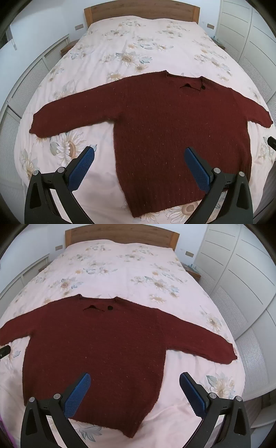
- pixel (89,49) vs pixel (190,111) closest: pixel (190,111)
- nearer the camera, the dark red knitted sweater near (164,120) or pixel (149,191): pixel (149,191)
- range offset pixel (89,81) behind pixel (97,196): 8in
